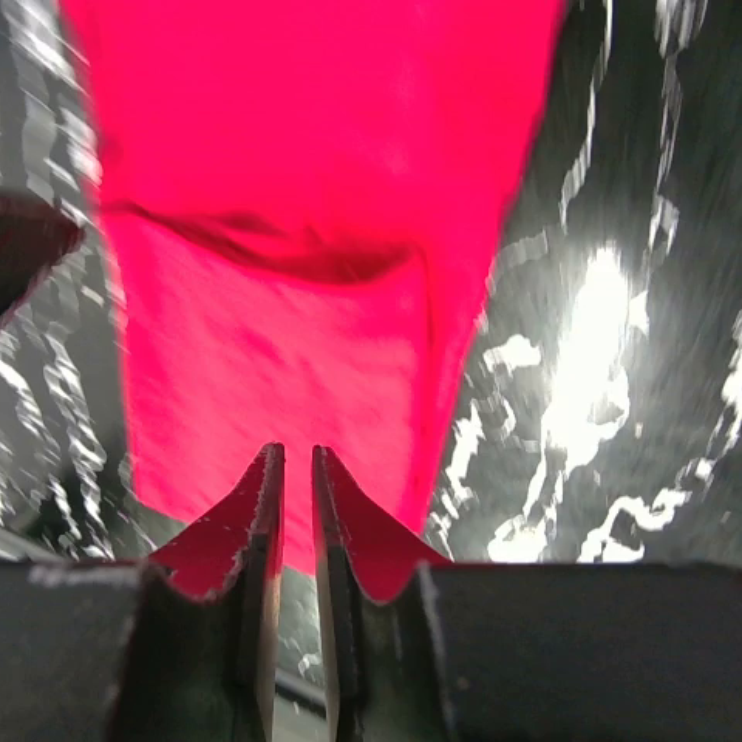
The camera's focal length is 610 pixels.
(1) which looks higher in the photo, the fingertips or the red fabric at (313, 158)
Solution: the red fabric at (313, 158)
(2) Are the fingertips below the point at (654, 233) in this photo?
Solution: yes
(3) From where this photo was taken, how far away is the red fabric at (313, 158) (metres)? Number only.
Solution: 0.23
